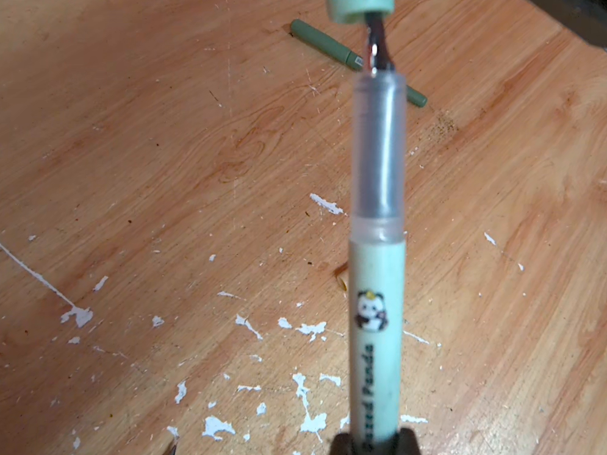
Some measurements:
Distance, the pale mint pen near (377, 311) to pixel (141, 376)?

Around 23.7 cm, point to point.

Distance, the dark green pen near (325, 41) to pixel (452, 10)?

Around 15.9 cm, point to point.

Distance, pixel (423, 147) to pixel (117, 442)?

Around 29.5 cm, point to point.

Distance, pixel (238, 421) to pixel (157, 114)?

Around 22.0 cm, point to point.

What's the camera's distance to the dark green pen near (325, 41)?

Approximately 37.1 cm.

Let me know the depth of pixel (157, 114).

33.9 cm or so.

